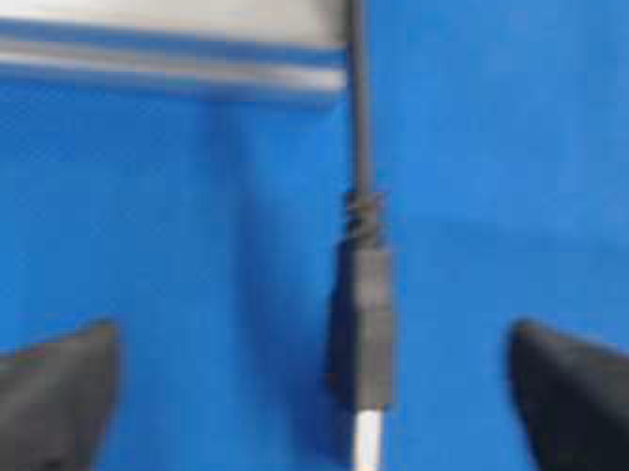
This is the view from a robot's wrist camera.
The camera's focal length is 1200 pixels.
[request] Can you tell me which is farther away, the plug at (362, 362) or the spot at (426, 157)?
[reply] The spot at (426, 157) is deeper.
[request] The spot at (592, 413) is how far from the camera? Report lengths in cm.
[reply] Roughly 12.2 cm from the viewpoint.
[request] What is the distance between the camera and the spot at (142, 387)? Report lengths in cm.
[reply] Around 21.0 cm.
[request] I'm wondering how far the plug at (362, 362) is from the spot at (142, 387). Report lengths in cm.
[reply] Looks like 4.4 cm.
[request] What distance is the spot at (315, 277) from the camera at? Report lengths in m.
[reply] About 0.219 m.
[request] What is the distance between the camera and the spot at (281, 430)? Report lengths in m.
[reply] Roughly 0.211 m.
